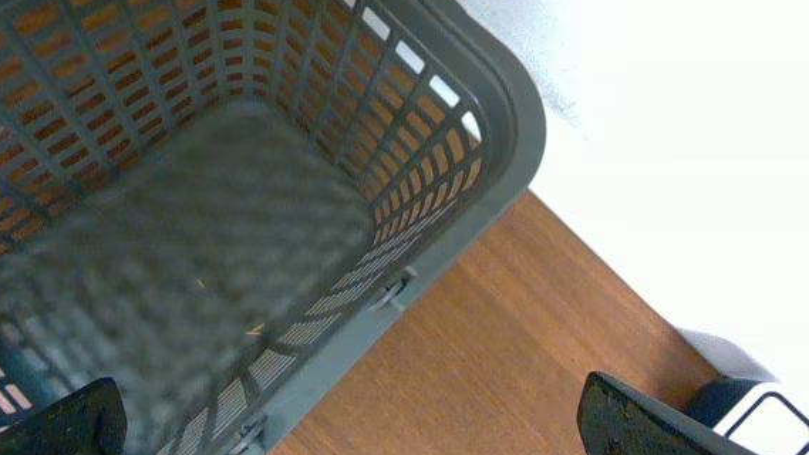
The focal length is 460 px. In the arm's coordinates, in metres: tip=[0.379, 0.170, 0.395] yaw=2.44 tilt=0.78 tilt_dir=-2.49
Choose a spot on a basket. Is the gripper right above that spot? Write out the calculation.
Basket: at (198, 151)
Spot straight below the gripper: (295, 389)
Error right in the image ≈ -0.093 m
Error up in the image ≈ 0.236 m
Image right, in the arm's axes = (cos(yaw), sin(yaw)) = (cos(2.44), sin(2.44)) = (-0.764, 0.645)
Image up, in the arm's axes = (-sin(yaw), cos(yaw)) = (-0.645, -0.764)
Move = error right × image right + error up × image up = -0.093 × (-0.764, 0.645) + 0.236 × (-0.645, -0.764) = (-0.081, -0.240) m
Target = tip + move = (0.379, 0.170) + (-0.081, -0.240) = (0.298, -0.070) m
Distance to move = √((-0.081)² + (-0.240)²) = 0.253 m
Lined up (within 0.02 m)? 0.253 ≥ 0.02, so no
